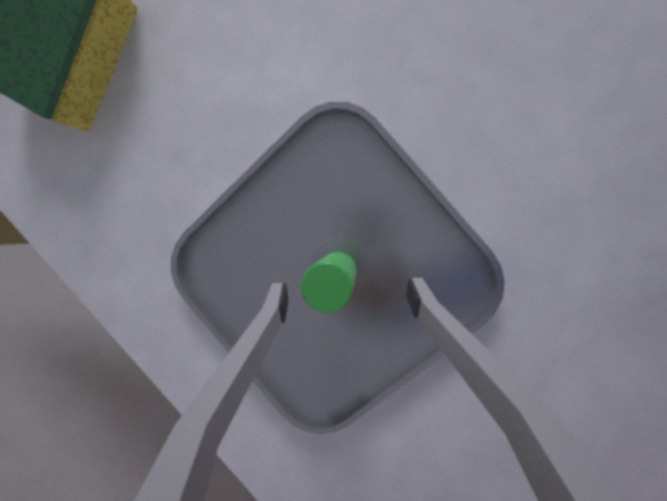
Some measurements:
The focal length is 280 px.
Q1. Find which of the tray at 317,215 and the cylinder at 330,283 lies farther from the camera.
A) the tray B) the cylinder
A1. A

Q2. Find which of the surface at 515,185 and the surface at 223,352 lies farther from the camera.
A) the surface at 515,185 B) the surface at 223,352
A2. B

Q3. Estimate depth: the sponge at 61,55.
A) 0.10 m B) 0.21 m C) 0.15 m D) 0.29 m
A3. B

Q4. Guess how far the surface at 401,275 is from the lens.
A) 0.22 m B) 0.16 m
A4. A

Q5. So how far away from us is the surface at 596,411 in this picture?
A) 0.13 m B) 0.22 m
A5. B

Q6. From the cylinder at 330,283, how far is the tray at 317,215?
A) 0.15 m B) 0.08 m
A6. B

